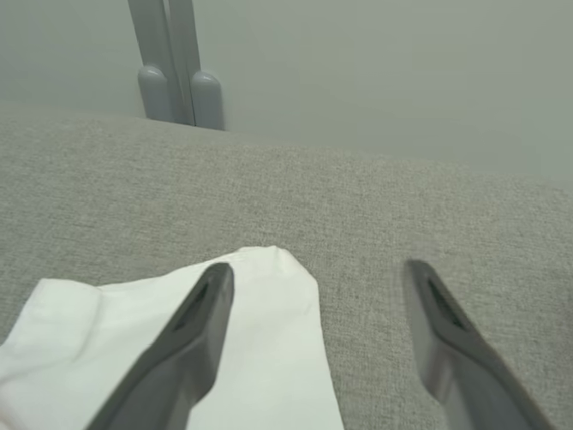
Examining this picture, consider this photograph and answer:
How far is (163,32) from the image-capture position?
1.751ft

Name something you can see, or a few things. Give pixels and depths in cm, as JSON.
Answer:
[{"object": "pale wall", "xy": [525, 44], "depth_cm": 46.4}, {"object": "grey post", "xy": [178, 35], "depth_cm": 53.2}]

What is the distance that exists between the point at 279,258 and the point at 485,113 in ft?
1.47

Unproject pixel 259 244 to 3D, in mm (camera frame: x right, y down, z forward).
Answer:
(-14, 15, 214)

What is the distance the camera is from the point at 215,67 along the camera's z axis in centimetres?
55.6

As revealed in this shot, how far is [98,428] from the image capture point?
64 millimetres

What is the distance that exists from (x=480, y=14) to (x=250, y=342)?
17.57 inches

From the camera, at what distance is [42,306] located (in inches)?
6.53

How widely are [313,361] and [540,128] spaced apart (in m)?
0.51

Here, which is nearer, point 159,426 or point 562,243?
point 159,426

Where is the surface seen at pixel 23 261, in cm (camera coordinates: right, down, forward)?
(-12.2, 2.2, 19.6)

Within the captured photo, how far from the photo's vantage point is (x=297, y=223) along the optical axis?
22.7 centimetres

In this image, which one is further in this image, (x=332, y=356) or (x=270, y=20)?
(x=270, y=20)

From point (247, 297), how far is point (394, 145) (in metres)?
0.46

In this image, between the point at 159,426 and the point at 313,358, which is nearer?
the point at 159,426

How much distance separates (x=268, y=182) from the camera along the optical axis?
252mm

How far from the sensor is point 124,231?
21.3 centimetres

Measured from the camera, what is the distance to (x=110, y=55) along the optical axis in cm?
56.5
